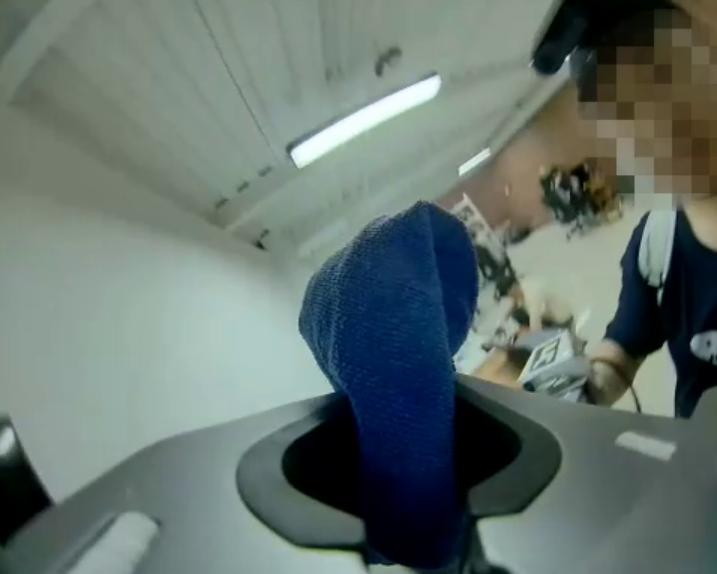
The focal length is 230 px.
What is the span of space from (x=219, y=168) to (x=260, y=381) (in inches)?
55.32

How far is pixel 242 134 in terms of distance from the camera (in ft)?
4.032

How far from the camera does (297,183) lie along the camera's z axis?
1.816 meters

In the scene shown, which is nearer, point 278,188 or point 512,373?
point 512,373

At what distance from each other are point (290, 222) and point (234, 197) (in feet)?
3.781

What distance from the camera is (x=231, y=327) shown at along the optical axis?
115.3cm

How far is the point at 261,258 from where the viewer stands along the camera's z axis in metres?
2.416

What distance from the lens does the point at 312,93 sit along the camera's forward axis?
1.226 metres

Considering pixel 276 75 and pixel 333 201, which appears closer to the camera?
pixel 276 75

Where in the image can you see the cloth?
(392, 339)

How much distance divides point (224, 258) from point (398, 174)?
2.819 metres

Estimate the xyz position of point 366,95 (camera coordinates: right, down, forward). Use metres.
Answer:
(0.019, -1.557, 1.482)

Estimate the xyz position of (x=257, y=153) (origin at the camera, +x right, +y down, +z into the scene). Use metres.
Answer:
(-0.780, -0.969, 1.478)

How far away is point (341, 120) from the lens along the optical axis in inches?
43.06

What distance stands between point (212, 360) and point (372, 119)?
1558mm

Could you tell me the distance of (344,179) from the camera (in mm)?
2670

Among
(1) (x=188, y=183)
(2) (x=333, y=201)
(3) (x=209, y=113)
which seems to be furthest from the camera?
(2) (x=333, y=201)

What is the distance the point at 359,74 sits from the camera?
1228 millimetres
